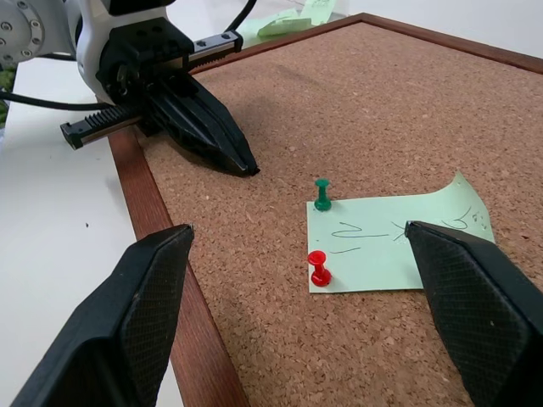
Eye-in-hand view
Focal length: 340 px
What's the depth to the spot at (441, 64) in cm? Approximately 25.3 centimetres.
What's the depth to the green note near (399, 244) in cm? Approximately 13.7 centimetres.
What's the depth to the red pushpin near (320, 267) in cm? Approximately 12.5 centimetres.
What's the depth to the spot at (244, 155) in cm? Approximately 18.3 centimetres.
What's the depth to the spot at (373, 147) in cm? Approximately 18.8 centimetres.
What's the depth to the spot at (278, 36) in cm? Approximately 37.1 centimetres.
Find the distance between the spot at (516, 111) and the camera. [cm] Approximately 19.5 centimetres.
